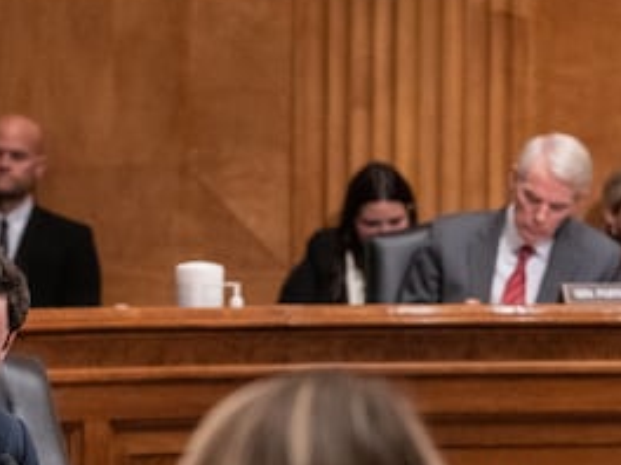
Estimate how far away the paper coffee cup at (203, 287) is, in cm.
977.8
